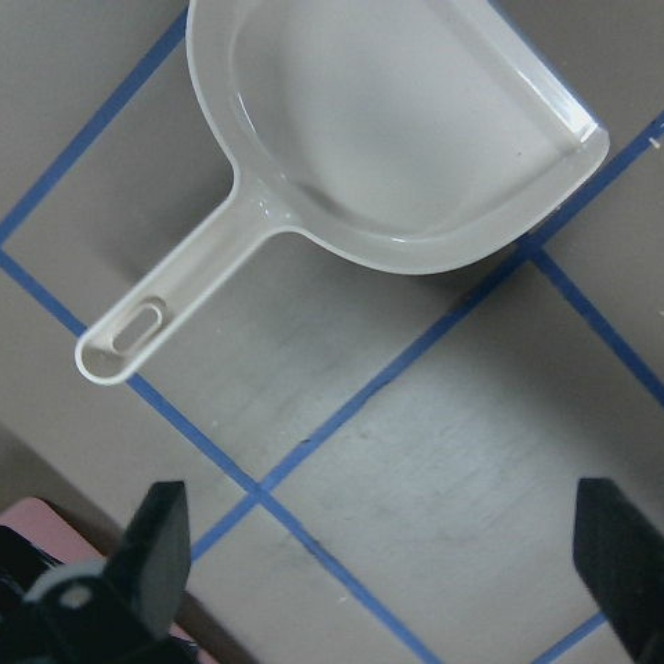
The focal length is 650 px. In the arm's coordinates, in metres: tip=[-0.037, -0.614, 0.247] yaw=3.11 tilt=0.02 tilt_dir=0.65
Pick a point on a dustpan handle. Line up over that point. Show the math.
Dustpan handle: at (122, 339)
Where the gripper would land: (369, 303)
Error right in the image ≈ -0.133 m
Error up in the image ≈ -0.006 m
Image right, in the arm's axes = (cos(yaw), sin(yaw)) = (cos(3.11), sin(3.11)) = (-1.000, 0.032)
Image up, in the arm's axes = (-sin(yaw), cos(yaw)) = (-0.032, -1.000)
Move = error right × image right + error up × image up = -0.133 × (-1.000, 0.032) + (-0.006) × (-0.032, -1.000) = (0.133, 0.002) m
Goal = tip + move = (-0.037, -0.614) + (0.133, 0.002) = (0.096, -0.612) m
Length of the move = √(0.133² + 0.002²) = 0.133 m
Lined up before moving (within 0.02 m)? 0.133 ≥ 0.02, so no
